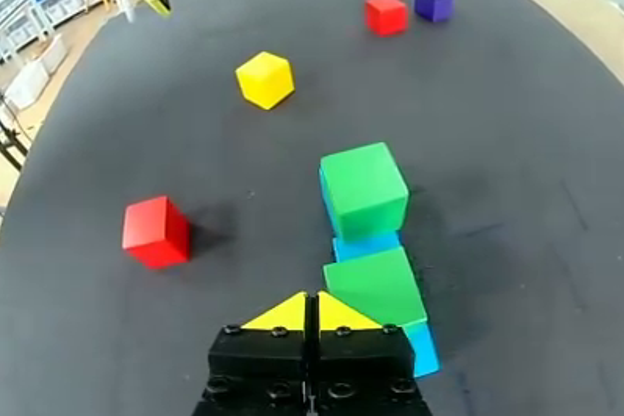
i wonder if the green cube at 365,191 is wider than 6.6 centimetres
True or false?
False
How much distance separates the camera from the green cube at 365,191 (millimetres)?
I'd say 132 millimetres.
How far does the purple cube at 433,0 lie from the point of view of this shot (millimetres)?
Looks like 295 millimetres.
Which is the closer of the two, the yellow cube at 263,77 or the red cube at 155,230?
The red cube, I think.
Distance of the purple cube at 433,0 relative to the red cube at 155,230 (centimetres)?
Best guess: 32.3 centimetres.
